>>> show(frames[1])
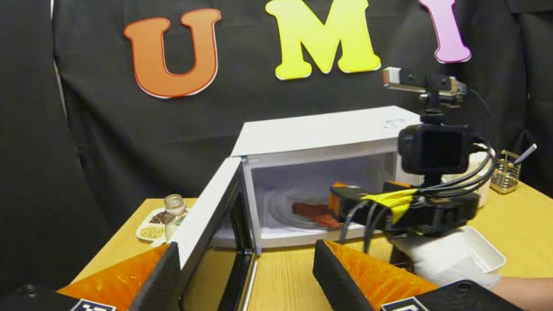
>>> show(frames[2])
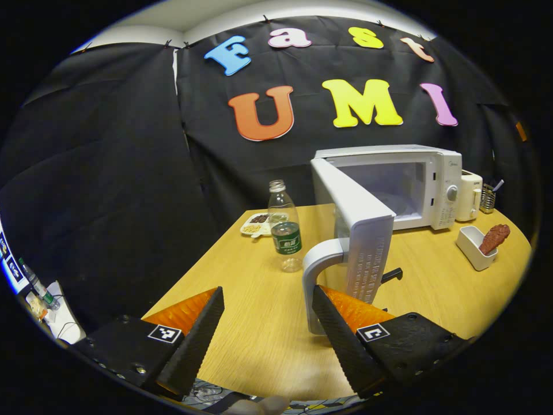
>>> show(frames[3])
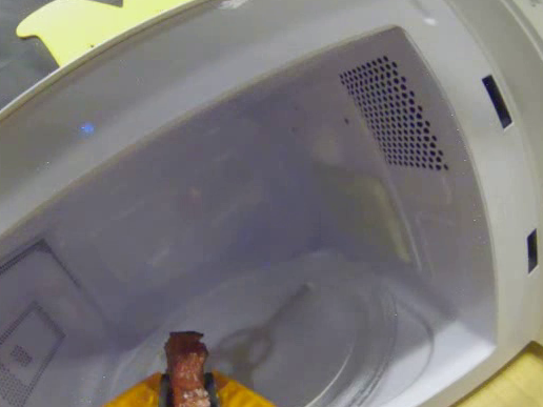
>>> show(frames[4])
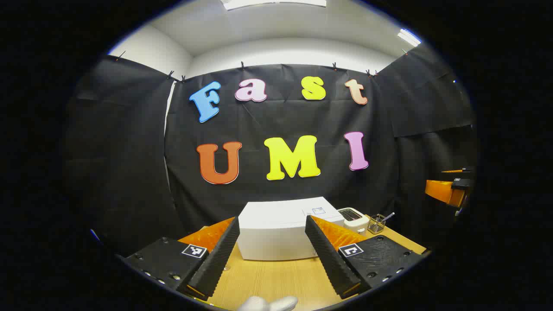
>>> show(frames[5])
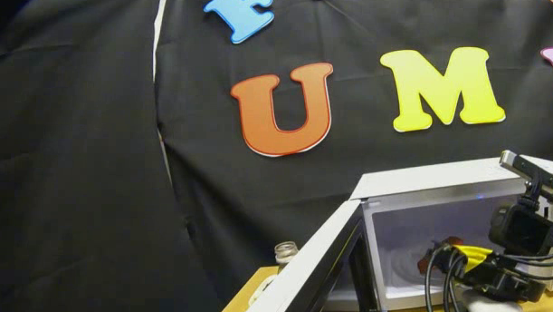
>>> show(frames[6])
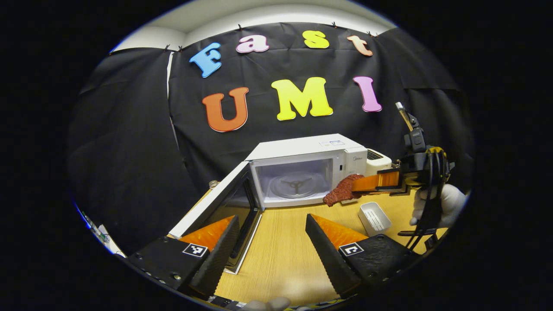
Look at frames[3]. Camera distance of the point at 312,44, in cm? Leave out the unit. 7.5
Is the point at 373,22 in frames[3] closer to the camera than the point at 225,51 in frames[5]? yes
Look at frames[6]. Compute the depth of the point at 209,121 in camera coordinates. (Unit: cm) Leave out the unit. 74.6
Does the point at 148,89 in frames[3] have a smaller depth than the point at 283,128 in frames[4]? yes
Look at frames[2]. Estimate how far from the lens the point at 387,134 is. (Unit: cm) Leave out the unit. 64.7
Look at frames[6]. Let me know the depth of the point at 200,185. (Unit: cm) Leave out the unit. 87.3
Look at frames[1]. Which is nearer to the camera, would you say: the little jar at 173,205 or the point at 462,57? little jar at 173,205
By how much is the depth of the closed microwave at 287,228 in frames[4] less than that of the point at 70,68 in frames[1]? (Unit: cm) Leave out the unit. 27.2
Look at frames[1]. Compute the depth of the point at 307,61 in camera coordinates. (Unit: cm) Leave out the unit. 77.0
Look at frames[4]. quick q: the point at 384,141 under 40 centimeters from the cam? no
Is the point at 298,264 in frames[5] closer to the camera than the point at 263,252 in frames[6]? yes
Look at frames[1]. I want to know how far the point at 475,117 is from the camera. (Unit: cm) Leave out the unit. 81.9
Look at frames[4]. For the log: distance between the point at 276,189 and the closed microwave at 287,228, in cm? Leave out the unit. 43.7
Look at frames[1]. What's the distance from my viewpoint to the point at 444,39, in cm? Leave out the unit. 74.3
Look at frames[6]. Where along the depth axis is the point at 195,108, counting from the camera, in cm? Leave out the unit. 71.4
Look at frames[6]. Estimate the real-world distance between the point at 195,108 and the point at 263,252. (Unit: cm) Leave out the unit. 90.2
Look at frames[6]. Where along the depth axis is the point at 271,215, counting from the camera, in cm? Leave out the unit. 46.6
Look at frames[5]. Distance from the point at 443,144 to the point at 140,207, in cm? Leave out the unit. 86.8
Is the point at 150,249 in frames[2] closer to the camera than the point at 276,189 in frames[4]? yes
